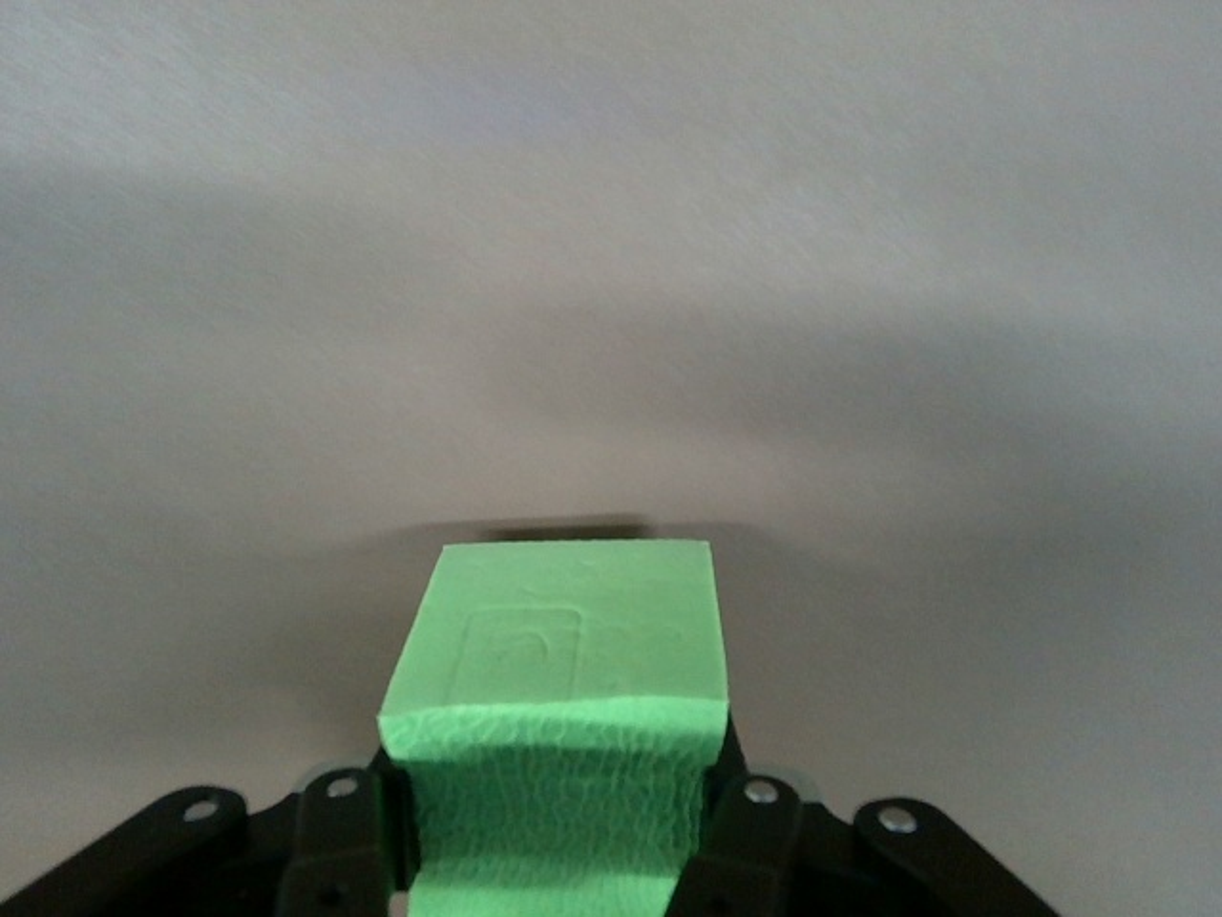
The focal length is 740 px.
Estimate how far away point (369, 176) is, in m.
0.159
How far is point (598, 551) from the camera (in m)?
0.152
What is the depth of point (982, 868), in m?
0.097
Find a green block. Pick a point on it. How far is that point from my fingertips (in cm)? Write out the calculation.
Where the fingertips would meet: at (570, 746), depth ≈ 16.4 cm
Green block: at (554, 715), depth ≈ 11.2 cm
Forward = object depth − fingertip depth = 11.2 − 16.4 = -5.2 cm
Right of the fingertips ≈ 0.1 cm
Down from the fingertips ≈ -2.5 cm
Total distance = √(forward² + right² + down²) = √((-5.2)² + 0.1² + (-2.5)²) = 5.8 cm
